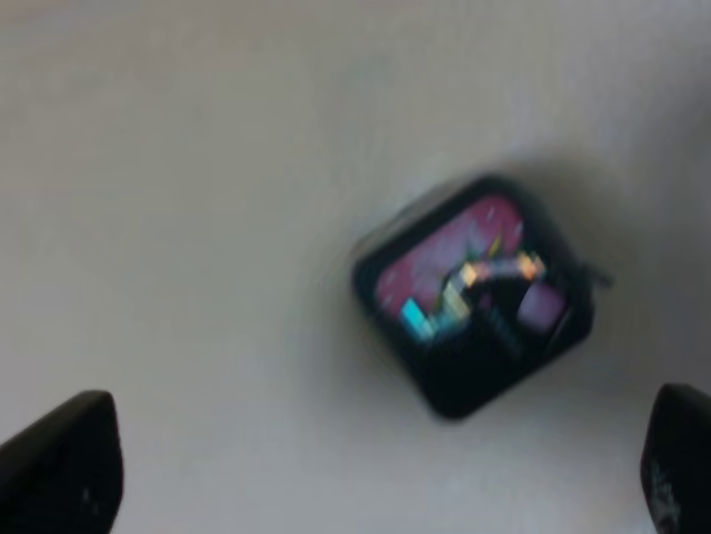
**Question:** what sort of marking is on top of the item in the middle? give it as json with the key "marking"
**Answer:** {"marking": "multicoloured design"}

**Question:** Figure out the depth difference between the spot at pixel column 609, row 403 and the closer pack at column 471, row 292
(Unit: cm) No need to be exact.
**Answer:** 9 centimeters

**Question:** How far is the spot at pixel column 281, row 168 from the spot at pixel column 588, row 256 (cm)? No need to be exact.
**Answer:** 11 centimeters

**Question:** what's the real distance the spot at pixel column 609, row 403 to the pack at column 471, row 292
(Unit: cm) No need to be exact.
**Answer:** 12 centimeters

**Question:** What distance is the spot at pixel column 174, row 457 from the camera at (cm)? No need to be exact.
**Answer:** 23 centimeters

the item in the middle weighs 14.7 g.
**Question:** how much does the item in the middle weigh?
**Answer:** it weighs 14.7 g.

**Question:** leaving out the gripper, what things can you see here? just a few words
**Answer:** small dark box, pale surface

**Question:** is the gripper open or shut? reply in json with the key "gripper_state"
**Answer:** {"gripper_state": "open"}

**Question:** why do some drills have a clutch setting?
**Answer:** it limits the torque so screws don't get overdriven or stripped.

